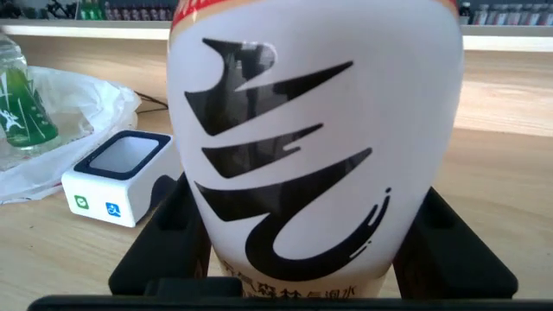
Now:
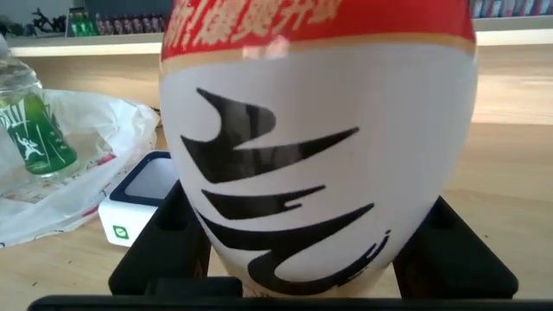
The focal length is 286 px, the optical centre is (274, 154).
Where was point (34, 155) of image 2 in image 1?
[15, 127]
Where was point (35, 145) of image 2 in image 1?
[16, 118]
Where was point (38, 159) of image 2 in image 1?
[18, 132]
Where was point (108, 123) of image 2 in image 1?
[92, 103]
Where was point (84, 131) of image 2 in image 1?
[70, 111]
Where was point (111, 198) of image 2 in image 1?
[75, 169]
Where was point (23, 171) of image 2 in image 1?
[5, 143]
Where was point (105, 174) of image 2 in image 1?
[79, 150]
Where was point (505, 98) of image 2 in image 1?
[479, 104]
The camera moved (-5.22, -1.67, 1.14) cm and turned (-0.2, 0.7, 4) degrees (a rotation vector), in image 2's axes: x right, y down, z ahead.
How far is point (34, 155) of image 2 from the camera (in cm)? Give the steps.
In image 1: (15, 127)
Lens distortion: small
Without the rotation = (15, 127) rotated by (0.2, -0.7, -4) degrees = (7, 144)
Disparity in x = 7 - 34 = -27 px
Pixels from centre = 7 - 274 = -267 px
Depth = (focal length * move right - pixels from centre * move ahead) / disparity = (286 * (-5.22) - (-267) * 1.14) / (-27) = (-1492.92 - (-304.38)) / (-27) = -1188.54 / (-27) = 44.0 cm
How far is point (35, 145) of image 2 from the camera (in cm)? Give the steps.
In image 1: (16, 118)
Lens distortion: small
Without the rotation = (16, 118) rotated by (0.2, -0.7, -4) degrees = (8, 135)
Disparity in x = 8 - 35 = -27 px
Pixels from centre = 8 - 274 = -266 px
Depth = (focal length * move right - pixels from centre * move ahead) / disparity = (286 * (-5.22) - (-266) * 1.14) / (-27) = (-1492.92 - (-303.24)) / (-27) = -1189.68 / (-27) = 44.1 cm
